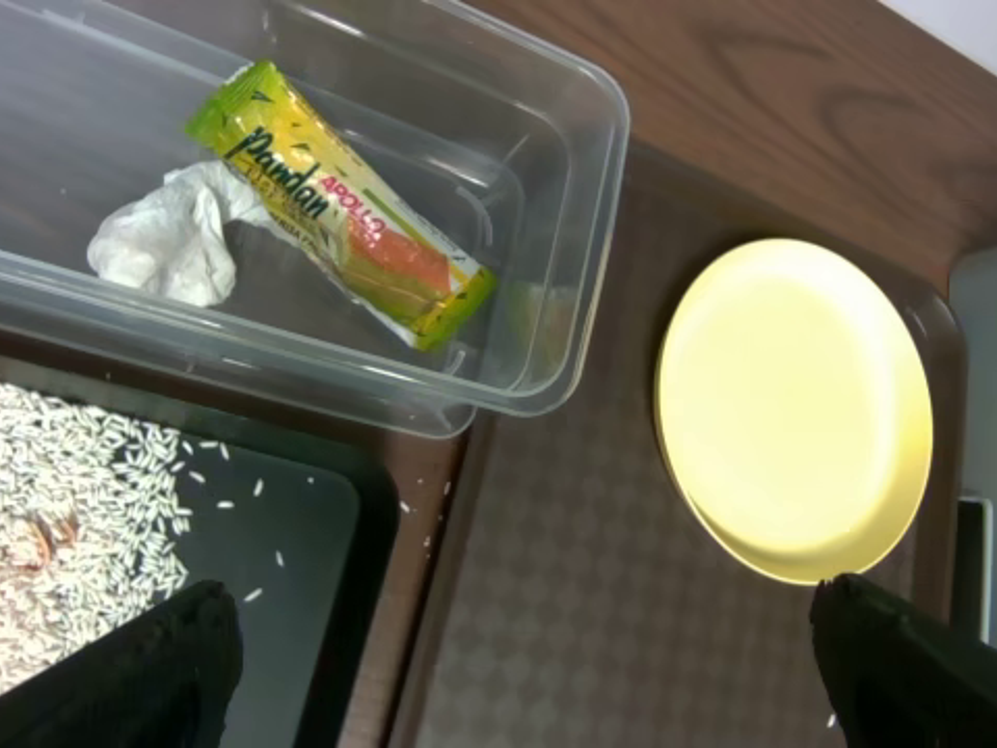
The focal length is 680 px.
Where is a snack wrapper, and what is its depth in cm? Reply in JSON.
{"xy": [385, 256], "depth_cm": 29.7}
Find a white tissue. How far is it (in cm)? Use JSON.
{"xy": [158, 252], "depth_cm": 24.6}
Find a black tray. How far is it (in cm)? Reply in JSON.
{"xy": [320, 518], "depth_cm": 28.7}
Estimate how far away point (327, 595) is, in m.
0.283
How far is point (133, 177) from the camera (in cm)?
28.1
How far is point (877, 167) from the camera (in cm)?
44.6
